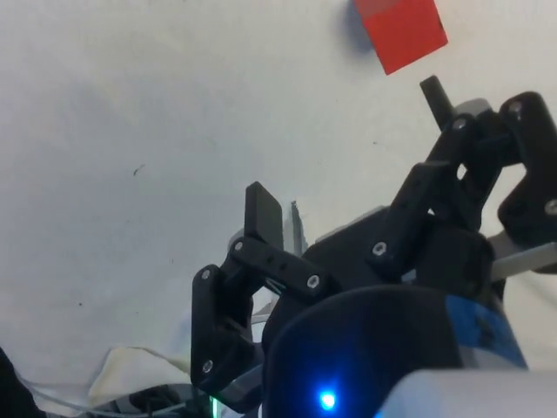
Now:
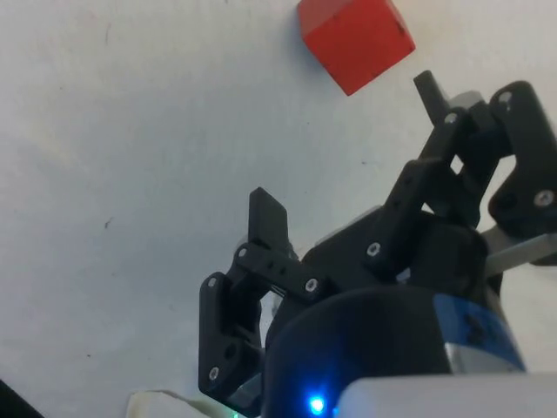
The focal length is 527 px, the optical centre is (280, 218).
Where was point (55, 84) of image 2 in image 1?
[126, 31]
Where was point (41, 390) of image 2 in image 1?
[22, 337]
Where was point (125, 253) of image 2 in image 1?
[145, 202]
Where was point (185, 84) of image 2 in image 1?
[241, 50]
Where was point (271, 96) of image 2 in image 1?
[310, 71]
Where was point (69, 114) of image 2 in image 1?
[131, 61]
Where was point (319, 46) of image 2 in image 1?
[374, 28]
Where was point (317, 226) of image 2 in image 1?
[322, 197]
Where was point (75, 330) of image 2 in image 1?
[75, 275]
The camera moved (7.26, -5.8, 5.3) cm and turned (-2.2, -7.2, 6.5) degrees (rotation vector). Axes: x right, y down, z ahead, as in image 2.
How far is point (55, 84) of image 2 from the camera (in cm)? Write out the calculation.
Same point in image 1: (126, 31)
Lens distortion: small
Corrected for the turn = (126, 31) rotated by (2.2, 7.2, -6.5) degrees = (173, 29)
Shift in x = 173 − 55 = 118 px
Pixels from centre = 173 − 280 = -107 px
Depth = (focal length × move right − pixels from centre × move ahead) ÷ shift = (527 × 7.26 − (-107) × 5.3) ÷ 118 = (3826.02 − (-567.1)) ÷ 118 = 4393.12 ÷ 118 = 37.2 cm
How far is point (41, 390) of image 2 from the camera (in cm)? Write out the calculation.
Same point in image 1: (22, 337)
Lens distortion: small
Corrected for the turn = (22, 337) rotated by (2.2, 7.2, -6.5) degrees = (114, 334)
Shift in x = 114 − 41 = 73 px
Pixels from centre = 114 − 280 = -166 px
Depth = (focal length × move right − pixels from centre × move ahead) ÷ shift = (527 × 7.26 − (-166) × 5.3) ÷ 73 = (3826.02 − (-879.8)) ÷ 73 = 4705.82 ÷ 73 = 64.5 cm
